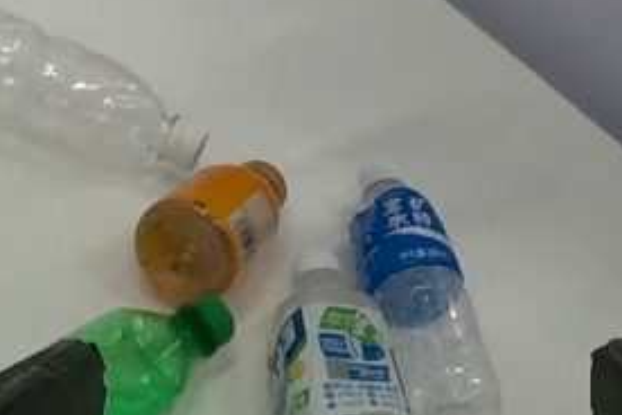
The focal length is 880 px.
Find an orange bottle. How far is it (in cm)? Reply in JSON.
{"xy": [197, 240], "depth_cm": 48.2}
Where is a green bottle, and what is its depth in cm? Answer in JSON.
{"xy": [152, 348], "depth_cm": 43.0}
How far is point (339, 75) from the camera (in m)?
0.751
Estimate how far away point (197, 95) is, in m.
0.658
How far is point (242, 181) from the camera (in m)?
0.518
